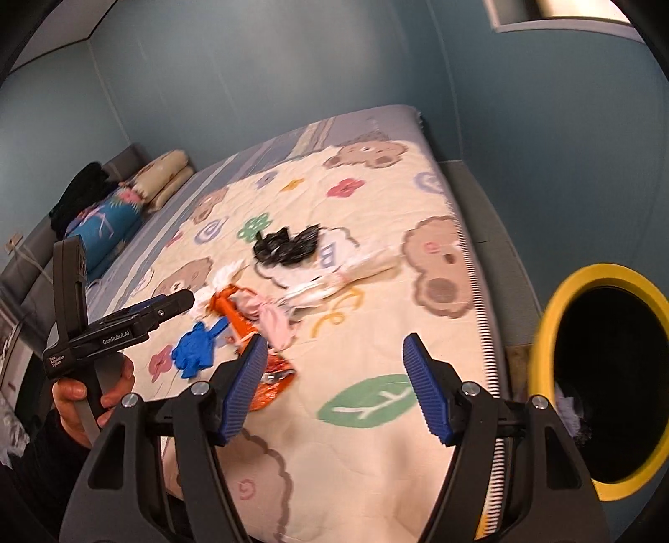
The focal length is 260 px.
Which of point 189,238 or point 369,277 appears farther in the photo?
point 189,238

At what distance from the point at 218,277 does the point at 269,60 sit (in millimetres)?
1593

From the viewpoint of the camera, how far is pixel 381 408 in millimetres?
212

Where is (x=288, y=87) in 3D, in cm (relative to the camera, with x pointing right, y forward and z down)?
(-31.3, 135.4, -121.4)

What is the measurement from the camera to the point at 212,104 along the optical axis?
1453mm

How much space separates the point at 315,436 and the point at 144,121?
261.5 cm

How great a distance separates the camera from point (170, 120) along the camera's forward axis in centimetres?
154.0

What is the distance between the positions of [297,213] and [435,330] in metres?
0.392

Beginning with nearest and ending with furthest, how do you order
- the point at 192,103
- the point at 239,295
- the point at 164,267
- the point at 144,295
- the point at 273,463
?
the point at 273,463 < the point at 239,295 < the point at 144,295 < the point at 164,267 < the point at 192,103

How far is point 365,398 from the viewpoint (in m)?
0.226

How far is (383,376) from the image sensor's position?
0.237 metres

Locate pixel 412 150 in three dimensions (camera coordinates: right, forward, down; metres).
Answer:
(0.201, 0.605, -0.320)

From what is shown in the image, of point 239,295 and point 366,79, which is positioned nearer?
point 239,295

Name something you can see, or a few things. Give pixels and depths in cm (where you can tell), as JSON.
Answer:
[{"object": "yellow-rimmed bin", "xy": [602, 272]}, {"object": "wrapper", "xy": [272, 380], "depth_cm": 26.4}]

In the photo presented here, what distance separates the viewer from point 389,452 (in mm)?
176

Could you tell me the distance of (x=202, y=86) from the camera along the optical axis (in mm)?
1342

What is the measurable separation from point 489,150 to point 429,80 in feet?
2.193

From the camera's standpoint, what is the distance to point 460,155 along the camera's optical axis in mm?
1514
